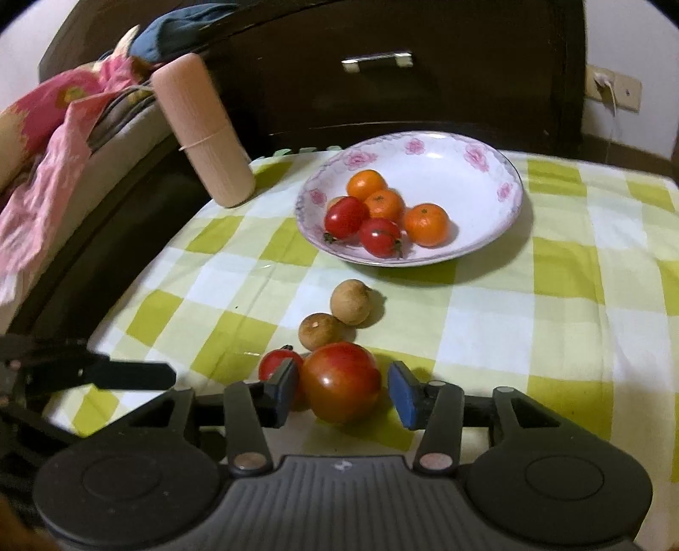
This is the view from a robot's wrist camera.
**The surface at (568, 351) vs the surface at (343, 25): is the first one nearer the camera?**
Yes

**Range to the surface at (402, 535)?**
38 mm

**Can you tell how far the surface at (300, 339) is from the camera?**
192 mm

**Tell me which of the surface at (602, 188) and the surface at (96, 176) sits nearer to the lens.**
The surface at (602, 188)

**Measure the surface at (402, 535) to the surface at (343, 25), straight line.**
466 mm

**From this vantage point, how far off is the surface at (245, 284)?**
258 mm

